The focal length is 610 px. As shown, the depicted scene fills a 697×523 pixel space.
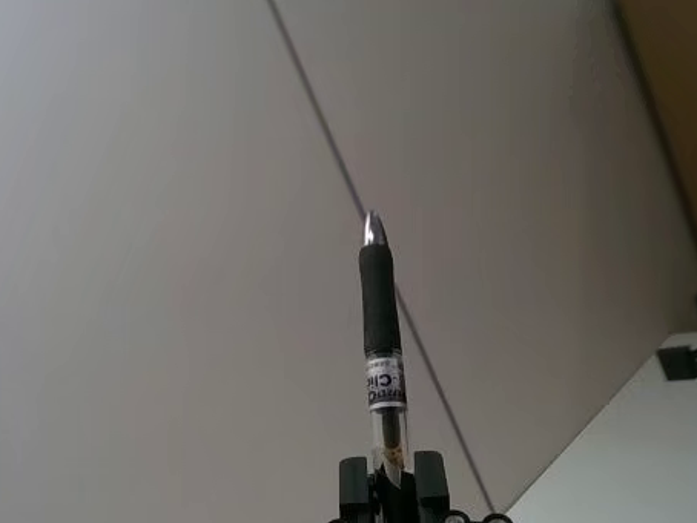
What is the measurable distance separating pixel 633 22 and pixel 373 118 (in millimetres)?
531

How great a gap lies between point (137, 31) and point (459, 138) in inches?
13.30

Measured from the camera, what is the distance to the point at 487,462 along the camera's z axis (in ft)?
1.972

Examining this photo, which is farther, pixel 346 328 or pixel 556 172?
pixel 556 172

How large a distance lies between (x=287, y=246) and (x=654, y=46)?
2.230ft

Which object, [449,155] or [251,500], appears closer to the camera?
[251,500]

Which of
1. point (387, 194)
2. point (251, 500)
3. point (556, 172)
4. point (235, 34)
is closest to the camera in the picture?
point (251, 500)

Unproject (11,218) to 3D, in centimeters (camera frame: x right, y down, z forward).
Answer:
(-21.9, -2.8, 39.8)

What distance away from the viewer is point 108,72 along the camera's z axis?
17.75 inches

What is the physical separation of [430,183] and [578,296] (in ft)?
0.842

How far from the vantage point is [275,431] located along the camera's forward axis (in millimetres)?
478

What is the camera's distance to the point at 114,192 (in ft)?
1.437

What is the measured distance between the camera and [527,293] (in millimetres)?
675

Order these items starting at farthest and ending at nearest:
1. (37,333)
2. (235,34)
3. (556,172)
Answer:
(556,172) > (235,34) > (37,333)

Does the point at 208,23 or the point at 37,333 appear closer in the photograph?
the point at 37,333

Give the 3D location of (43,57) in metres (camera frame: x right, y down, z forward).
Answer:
(-0.212, -0.142, 0.426)

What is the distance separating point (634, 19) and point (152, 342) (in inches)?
32.27

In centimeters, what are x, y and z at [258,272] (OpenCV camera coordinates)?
(-7.2, 0.9, 49.3)

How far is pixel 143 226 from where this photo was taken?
0.446 meters

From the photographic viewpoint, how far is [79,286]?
1.359 ft

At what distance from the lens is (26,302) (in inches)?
15.52

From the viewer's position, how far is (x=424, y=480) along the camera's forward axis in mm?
159

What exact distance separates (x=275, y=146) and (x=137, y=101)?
0.383ft
